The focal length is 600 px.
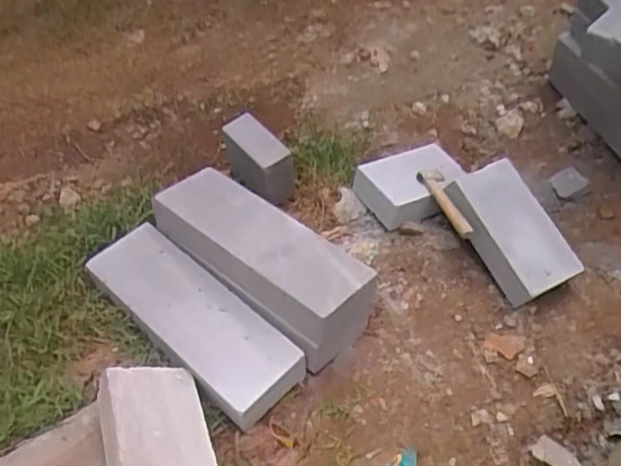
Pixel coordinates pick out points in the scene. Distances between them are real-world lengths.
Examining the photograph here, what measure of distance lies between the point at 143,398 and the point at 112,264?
1.357ft

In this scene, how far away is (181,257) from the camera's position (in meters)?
1.536

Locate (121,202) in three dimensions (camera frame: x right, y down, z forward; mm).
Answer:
(-537, -86, 1715)

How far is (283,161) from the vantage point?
1719 millimetres

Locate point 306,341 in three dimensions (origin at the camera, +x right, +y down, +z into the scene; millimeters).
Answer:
(-9, 243, 1355)

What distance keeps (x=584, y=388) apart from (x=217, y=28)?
80.57 inches

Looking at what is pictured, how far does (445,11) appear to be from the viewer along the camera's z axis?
106.32 inches

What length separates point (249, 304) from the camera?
4.655ft

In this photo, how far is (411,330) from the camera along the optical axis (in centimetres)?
152.5

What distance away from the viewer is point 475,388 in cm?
144.1

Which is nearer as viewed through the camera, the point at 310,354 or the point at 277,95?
the point at 310,354

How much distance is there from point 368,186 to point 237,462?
0.878 meters

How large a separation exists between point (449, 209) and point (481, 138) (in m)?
0.480

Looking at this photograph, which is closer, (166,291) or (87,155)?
(166,291)

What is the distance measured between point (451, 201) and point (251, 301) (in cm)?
64.4

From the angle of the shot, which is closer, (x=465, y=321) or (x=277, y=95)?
(x=465, y=321)

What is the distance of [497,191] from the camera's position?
1684 mm

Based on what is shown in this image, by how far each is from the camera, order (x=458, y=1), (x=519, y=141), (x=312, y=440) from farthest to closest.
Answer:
(x=458, y=1) → (x=519, y=141) → (x=312, y=440)

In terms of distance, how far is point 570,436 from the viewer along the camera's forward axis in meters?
1.404

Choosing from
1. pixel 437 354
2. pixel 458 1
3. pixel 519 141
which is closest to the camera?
pixel 437 354

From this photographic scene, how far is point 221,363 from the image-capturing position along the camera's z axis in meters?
1.368

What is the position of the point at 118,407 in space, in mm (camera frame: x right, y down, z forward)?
(-384, 351, 1212)

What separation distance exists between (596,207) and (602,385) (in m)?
0.616
